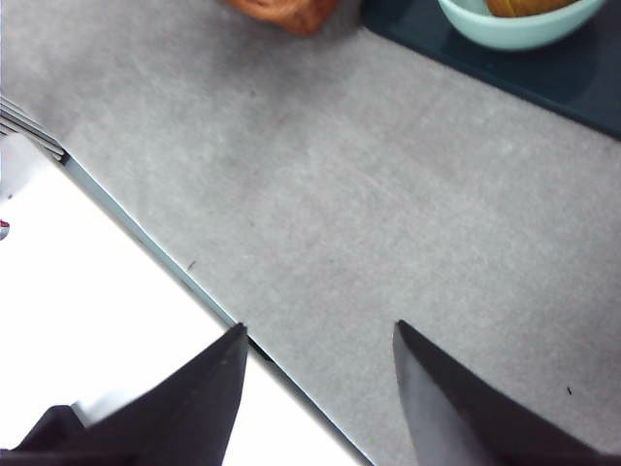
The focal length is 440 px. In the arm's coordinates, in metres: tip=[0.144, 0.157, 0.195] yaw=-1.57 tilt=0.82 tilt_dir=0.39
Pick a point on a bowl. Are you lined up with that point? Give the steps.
Bowl: at (522, 33)
Spot straight below the gripper: (420, 375)
Error right in the picture ≈ 0.084 m
Error up in the picture ≈ 0.198 m
Picture right, in the arm's axes = (cos(yaw), sin(yaw)) = (cos(-1.57), sin(-1.57)) = (0.001, -1.000)
Picture up, in the arm's axes = (-sin(yaw), cos(yaw)) = (1.000, 0.001)
Move = error right · picture right + error up · picture up = 0.084 · (0.001, -1.000) + 0.198 · (1.000, 0.001) = (0.198, -0.084) m
Goal = tip + move = (0.144, 0.157) + (0.198, -0.084) = (0.342, 0.073) m
Length of the move = √(0.198² + (-0.084)²) = 0.215 m
Lined up (within 0.02 m)? 0.215 ≥ 0.02, so no
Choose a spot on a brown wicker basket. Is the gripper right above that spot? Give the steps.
Brown wicker basket: at (301, 16)
Spot straight below the gripper: (420, 375)
Error right in the picture ≈ -0.068 m
Error up in the picture ≈ 0.272 m
Picture right, in the arm's axes = (cos(yaw), sin(yaw)) = (cos(-1.57), sin(-1.57)) = (0.001, -1.000)
Picture up, in the arm's axes = (-sin(yaw), cos(yaw)) = (1.000, 0.001)
Move = error right · picture right + error up · picture up = -0.068 · (0.001, -1.000) + 0.272 · (1.000, 0.001) = (0.272, 0.068) m
Goal = tip + move = (0.144, 0.157) + (0.272, 0.068) = (0.416, 0.225) m
Length of the move = √(0.272² + 0.068²) = 0.280 m
Lined up (within 0.02 m)? 0.280 ≥ 0.02, so no
